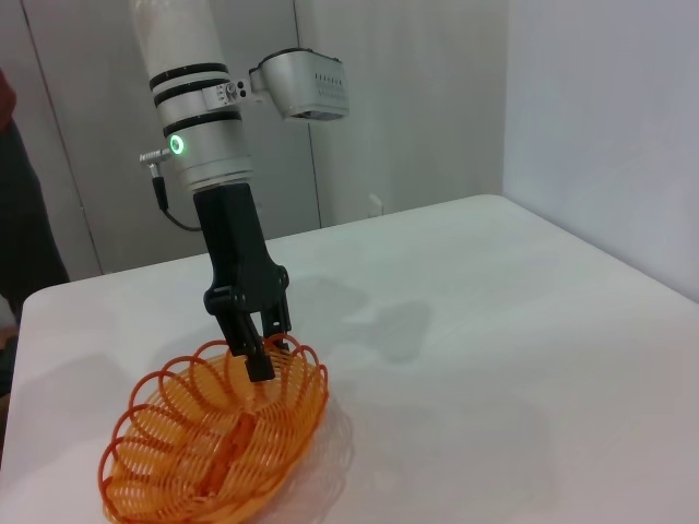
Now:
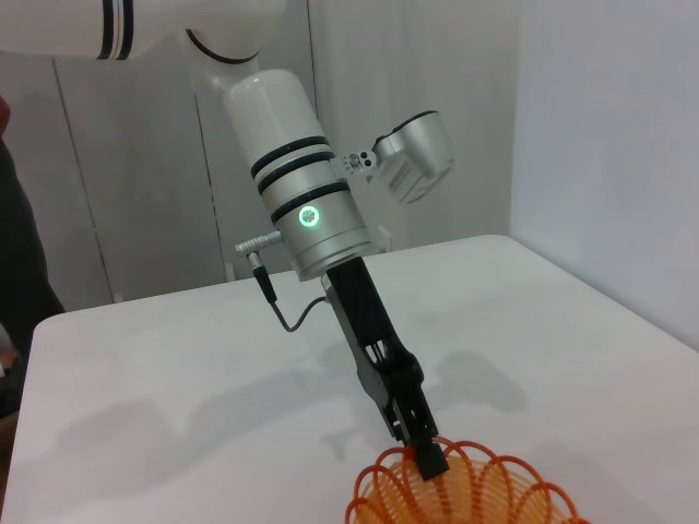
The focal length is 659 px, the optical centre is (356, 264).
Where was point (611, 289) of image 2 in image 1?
[605, 243]
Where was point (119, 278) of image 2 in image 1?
[110, 256]
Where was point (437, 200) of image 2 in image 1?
[427, 164]
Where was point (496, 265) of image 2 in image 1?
[489, 224]
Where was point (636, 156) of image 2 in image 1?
[628, 105]
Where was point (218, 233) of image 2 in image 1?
hidden
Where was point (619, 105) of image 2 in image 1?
[610, 52]
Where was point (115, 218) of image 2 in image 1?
[102, 195]
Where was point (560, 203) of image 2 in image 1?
[552, 158]
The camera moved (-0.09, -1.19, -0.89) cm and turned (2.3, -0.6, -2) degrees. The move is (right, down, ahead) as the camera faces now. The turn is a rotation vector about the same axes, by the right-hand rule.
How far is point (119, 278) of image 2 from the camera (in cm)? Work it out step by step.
In image 1: (110, 256)
Lens distortion: small
Without the rotation = (110, 256) rotated by (-2.3, 0.6, 2) degrees = (118, 274)
Shift in y = 274 − 278 = -4 px, too small to triangulate
Depth by eye ≈ 210.9 cm
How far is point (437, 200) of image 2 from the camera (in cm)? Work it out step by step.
In image 1: (427, 164)
Lens distortion: small
Without the rotation = (427, 164) rotated by (-2.3, 0.6, 2) degrees = (437, 193)
Shift in y = 193 − 200 = -7 px, too small to triangulate
Depth by eye ≈ 141.1 cm
